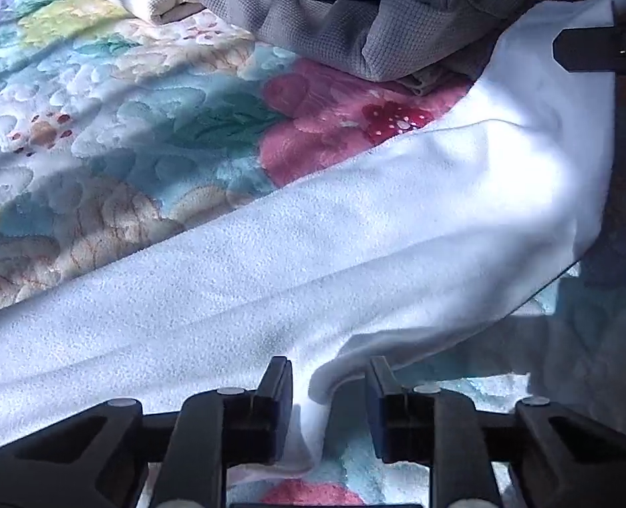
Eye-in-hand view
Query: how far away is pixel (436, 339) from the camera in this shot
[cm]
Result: Depth: 18.5 cm.
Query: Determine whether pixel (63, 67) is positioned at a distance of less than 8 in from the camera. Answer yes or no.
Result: No.
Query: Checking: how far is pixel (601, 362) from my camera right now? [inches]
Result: Pixel (601, 362) sits about 7.6 in away.
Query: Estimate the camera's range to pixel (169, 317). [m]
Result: Roughly 0.197 m from the viewpoint.
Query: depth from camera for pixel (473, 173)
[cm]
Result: Its depth is about 23.7 cm.
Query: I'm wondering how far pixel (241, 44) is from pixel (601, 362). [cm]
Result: roughly 30.7 cm
